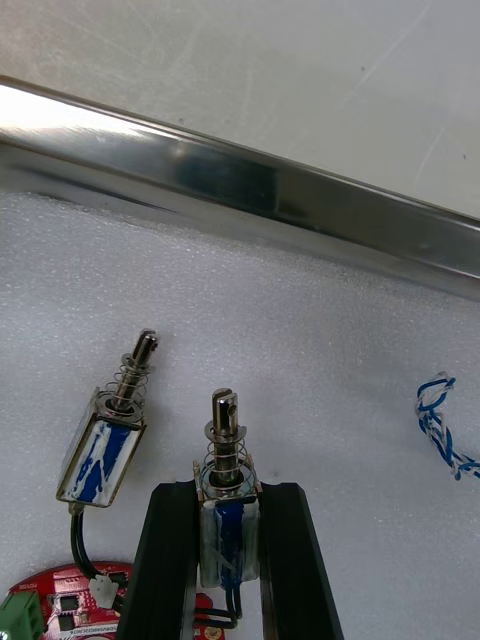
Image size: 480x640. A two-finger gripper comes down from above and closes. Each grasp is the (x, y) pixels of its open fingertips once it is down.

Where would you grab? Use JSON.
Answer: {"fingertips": [[51, 403], [175, 449]]}

